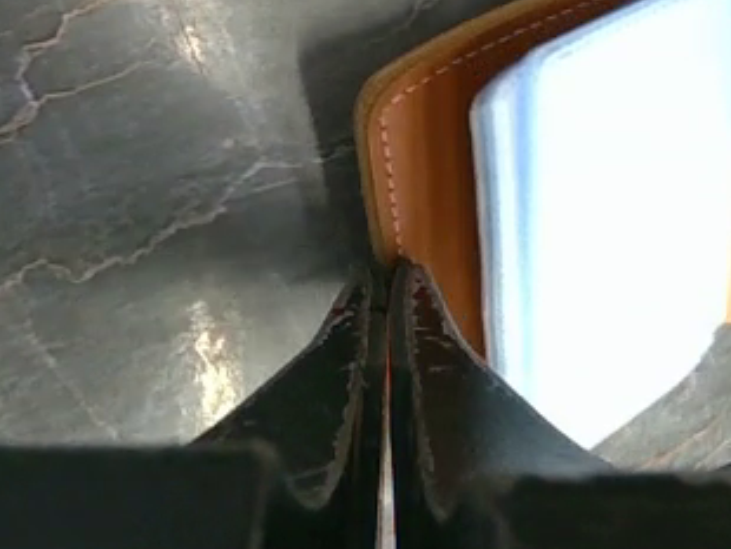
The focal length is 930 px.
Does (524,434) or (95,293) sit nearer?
(524,434)

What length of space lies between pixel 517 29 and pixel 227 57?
0.144ft

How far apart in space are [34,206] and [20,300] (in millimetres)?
14

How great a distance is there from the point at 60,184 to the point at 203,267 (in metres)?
0.026

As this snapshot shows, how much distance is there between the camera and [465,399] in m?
0.094

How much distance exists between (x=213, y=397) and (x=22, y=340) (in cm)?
3.4

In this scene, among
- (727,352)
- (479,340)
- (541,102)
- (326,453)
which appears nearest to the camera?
(326,453)

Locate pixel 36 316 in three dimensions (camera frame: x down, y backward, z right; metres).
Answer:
(0.006, -0.131, -0.045)

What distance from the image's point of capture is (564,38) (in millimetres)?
129

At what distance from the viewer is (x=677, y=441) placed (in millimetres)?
241

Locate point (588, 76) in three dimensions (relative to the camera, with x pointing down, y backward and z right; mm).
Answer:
(-29, -133, 33)

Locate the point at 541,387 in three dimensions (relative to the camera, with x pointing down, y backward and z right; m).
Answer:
(0.020, -0.165, 0.031)

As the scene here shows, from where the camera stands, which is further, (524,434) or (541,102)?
(541,102)

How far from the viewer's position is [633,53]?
13.6 centimetres

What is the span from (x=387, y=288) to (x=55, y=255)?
4.7cm

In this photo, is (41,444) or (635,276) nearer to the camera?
(41,444)

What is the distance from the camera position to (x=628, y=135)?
14.5cm

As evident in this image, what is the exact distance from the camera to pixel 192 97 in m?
0.124

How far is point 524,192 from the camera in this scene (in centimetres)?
13.8

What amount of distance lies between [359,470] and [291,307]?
7.8 centimetres

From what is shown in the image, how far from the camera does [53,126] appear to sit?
11.7cm

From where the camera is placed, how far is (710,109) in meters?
0.156

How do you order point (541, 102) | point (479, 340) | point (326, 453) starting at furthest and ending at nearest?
point (479, 340), point (541, 102), point (326, 453)
